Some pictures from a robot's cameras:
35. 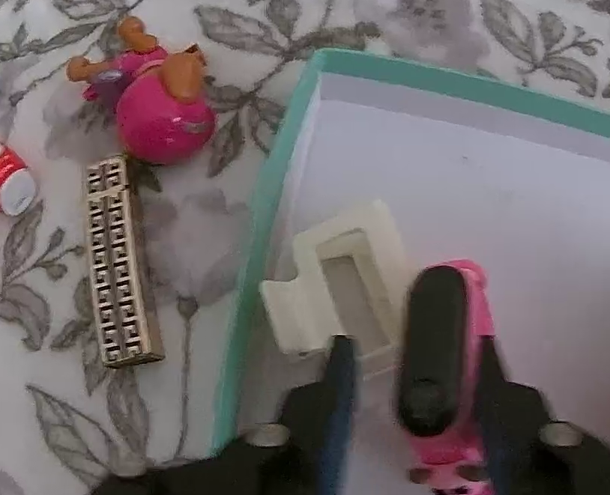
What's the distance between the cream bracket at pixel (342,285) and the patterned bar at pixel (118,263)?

8.4 centimeters.

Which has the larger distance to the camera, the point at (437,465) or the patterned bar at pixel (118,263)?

The patterned bar at pixel (118,263).

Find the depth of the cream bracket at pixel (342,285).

14.4 centimeters.

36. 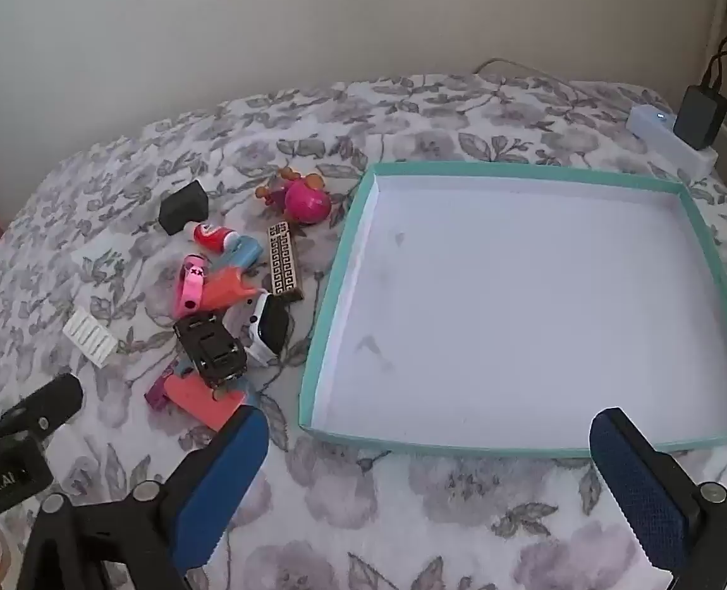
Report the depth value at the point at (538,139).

36.4 centimeters.

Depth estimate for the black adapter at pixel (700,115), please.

25.3 centimeters.

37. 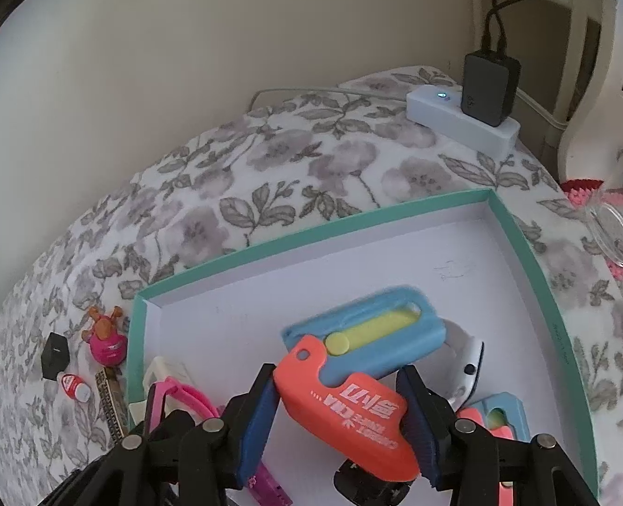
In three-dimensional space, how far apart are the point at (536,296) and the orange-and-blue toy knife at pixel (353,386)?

13.4 centimeters.

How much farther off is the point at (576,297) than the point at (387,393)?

4.5 centimeters.

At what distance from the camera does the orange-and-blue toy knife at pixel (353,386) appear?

9.8 centimeters.

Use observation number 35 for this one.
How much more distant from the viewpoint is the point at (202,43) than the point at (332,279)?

6.4 centimeters.

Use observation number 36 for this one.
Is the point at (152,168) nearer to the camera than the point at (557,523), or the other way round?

The point at (557,523).

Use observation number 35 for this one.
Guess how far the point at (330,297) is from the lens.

14.3 centimeters.

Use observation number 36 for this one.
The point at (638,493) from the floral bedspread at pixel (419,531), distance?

15.5 centimeters.

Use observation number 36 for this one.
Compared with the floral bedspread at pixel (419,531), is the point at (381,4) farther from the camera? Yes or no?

Yes.

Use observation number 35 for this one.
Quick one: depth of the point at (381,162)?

18.4 centimeters.

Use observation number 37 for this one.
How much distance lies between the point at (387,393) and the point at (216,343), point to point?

14.5 centimeters.

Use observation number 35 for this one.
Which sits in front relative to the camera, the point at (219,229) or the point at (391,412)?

The point at (391,412).

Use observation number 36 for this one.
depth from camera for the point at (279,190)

35.0 centimeters.

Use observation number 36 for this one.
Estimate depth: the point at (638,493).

6.3 centimeters.

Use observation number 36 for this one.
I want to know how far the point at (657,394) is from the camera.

19.2 centimeters.

